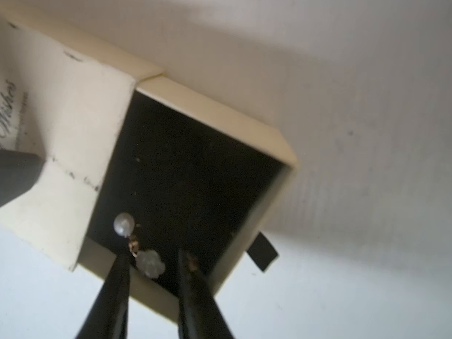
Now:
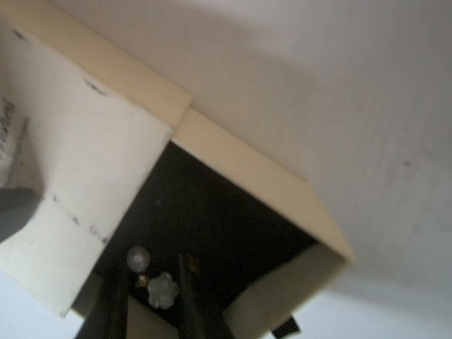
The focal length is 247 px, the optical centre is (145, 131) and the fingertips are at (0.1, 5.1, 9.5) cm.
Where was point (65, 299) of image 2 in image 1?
[72, 252]
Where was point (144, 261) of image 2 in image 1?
[130, 225]
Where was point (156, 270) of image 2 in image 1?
[144, 244]
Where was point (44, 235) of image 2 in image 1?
[49, 195]
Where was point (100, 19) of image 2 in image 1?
[91, 20]
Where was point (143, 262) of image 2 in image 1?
[129, 226]
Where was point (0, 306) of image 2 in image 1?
[9, 284]
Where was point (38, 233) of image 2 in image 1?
[44, 194]
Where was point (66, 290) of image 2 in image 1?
[71, 243]
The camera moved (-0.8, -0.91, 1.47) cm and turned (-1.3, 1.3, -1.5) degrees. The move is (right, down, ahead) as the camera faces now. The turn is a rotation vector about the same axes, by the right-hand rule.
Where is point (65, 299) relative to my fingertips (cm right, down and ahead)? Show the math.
Same point in image 1: (72, 252)
Lens distortion: small
Corrected for the turn = (72, 252) rotated by (1.3, -1.3, 1.5) degrees = (64, 244)
Parallax in y = 244 - 299 = -55 px
Pixels from centre = 244 - 131 = 113 px
Depth = (focal length * move down - pixels from centre * move ahead) / parallax = (247 * (-0.91) - 113 * 1.47) / (-55) = (-224.77 - 166.11) / (-55) = -390.88 / (-55) = 7.1 cm
Right of the camera ≈ -2.3 cm
Down from the camera ≈ 4.5 cm
Offset = (right, down, depth) - fingertips = (-2.3, 4.5, 7.1) - (0.1, 5.1, 9.5) = (-2.4, -0.6, -2.4) cm
If I closed now, would that point be between the fingertips? maybe
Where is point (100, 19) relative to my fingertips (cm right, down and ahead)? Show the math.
Same point in image 1: (91, 20)
Lens distortion: small, but non-square pixels can throw off triangulation
Estimated depth ≈ 8.6 cm
Right of the camera ≈ -1.6 cm
Down from the camera ≈ -3.6 cm
Offset = (right, down, depth) - fingertips = (-1.6, -3.6, 8.6) - (0.1, 5.1, 9.5) = (-1.7, -8.7, -0.9) cm
If I closed now, would that point be between the fingertips? no
